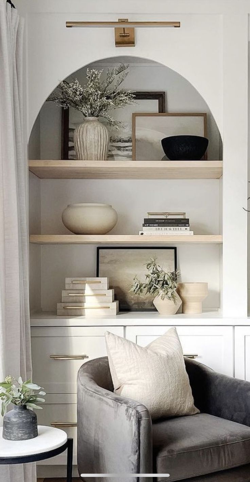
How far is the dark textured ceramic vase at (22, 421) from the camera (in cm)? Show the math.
Endpoints: (2, 423), (37, 423)
Physical size ≈ 13.3 cm
Apparent size = 37 − 2 = 35 px
Focal length ≈ 570 px
Distance from the camera = focal length × physical size ÷ apparent size = 570 × 13.3 ÷ 35 = 216.6 cm
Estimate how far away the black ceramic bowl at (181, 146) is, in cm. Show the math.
Endpoints: (161, 145), (208, 145)
Physical size ≈ 27.4 cm
Apparent size = 208 − 161 = 47 px
Distance from the camera = focal length × physical size ÷ apparent size = 570 × 27.4 ÷ 47 = 332.3 cm
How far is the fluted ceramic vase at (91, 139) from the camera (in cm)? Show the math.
Endpoints: (91, 117), (91, 160)
Physical size ≈ 25.7 cm
Apparent size = 160 − 117 = 43 px
Distance from the camera = focal length × physical size ÷ apparent size = 570 × 25.7 ÷ 43 = 340.7 cm
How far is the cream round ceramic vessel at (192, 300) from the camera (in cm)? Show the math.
Endpoints: (192, 282), (192, 314)
Physical size ≈ 18.8 cm
Apparent size = 314 − 282 = 32 px
Distance from the camera = focal length × physical size ÷ apparent size = 570 × 18.8 ÷ 32 = 334.9 cm
